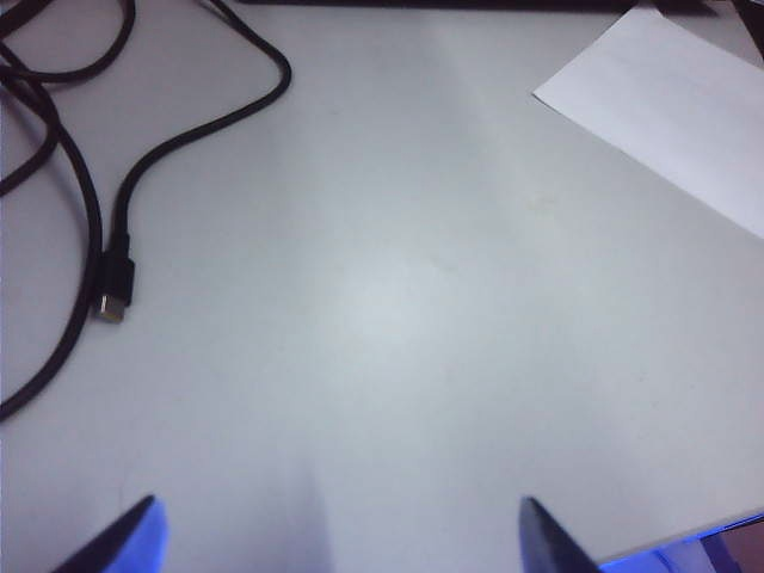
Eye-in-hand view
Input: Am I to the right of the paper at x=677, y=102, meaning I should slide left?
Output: no
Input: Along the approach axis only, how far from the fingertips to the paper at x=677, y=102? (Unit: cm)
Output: 30.1 cm
